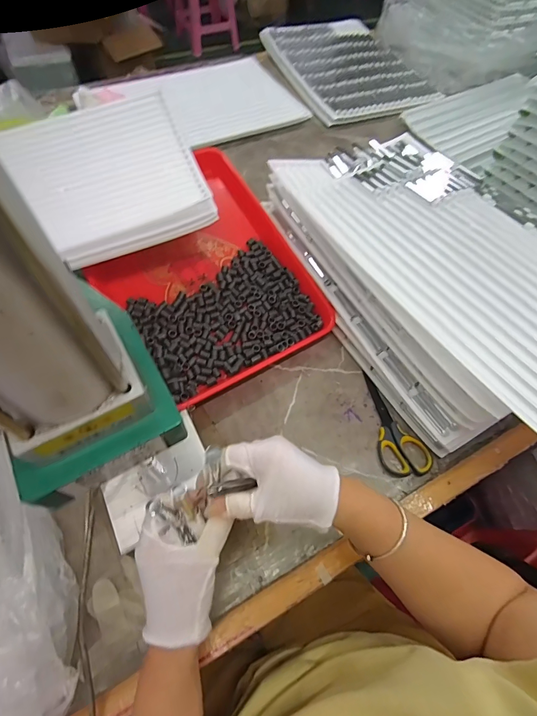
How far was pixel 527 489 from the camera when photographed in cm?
83.0

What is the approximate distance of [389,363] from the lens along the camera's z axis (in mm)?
503

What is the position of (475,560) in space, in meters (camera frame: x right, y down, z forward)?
(0.193, 0.189, 0.336)

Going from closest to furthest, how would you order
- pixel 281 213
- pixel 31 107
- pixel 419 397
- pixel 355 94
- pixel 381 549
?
pixel 381 549 → pixel 419 397 → pixel 281 213 → pixel 31 107 → pixel 355 94

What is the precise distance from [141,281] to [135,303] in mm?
40

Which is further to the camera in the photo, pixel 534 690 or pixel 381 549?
pixel 381 549

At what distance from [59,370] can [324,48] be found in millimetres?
1296

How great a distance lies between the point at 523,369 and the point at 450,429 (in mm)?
112

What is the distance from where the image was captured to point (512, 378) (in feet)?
1.250

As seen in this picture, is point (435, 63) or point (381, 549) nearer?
point (381, 549)

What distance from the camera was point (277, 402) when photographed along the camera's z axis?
52.2 cm

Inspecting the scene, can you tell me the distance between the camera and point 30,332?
0.145 metres

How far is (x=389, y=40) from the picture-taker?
1143mm

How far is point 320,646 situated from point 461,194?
2.067 ft

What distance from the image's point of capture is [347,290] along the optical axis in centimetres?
52.9

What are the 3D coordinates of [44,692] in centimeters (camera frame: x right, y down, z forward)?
(-15.8, 23.5, 25.1)

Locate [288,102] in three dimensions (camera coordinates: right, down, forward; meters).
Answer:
(0.050, -0.644, 0.921)

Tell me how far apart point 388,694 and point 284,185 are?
1.945ft

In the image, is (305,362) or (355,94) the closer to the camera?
(305,362)

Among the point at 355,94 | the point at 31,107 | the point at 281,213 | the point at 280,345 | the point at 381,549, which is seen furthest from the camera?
the point at 355,94

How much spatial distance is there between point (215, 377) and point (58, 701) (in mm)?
357

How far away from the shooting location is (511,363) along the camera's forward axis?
39.1 centimetres

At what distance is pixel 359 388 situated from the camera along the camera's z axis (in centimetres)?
53.6
